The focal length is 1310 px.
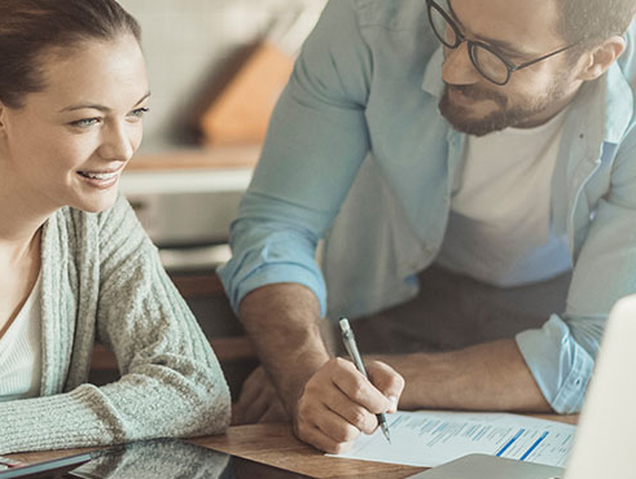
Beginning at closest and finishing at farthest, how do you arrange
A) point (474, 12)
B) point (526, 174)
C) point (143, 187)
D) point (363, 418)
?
point (363, 418)
point (474, 12)
point (526, 174)
point (143, 187)

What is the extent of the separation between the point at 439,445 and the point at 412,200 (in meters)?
0.64

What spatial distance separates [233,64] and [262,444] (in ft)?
8.61

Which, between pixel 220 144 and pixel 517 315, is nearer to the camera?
pixel 517 315

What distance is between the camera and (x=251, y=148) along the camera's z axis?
3628 millimetres

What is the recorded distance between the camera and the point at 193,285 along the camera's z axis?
6.15 feet

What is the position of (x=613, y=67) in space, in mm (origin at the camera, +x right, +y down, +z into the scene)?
(390, -227, 1756)

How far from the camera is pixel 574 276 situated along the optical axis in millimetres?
1760

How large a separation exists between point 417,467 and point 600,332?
0.51 metres

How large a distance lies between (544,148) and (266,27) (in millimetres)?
2174

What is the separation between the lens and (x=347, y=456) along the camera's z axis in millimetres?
1327

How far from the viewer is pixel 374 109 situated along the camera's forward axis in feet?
6.08

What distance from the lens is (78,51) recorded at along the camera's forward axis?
4.81ft

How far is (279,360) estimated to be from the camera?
64.0 inches

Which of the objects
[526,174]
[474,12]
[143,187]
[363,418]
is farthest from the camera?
[143,187]

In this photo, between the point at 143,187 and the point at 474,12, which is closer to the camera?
the point at 474,12

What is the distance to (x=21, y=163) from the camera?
1489 millimetres

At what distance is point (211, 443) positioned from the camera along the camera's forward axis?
139 cm

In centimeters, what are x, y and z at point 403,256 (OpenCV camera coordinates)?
(13, 3, 204)

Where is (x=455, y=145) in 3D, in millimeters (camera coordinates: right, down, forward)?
(195, -133, 1875)

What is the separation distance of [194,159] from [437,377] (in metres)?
1.88

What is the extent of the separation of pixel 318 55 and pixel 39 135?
0.52m
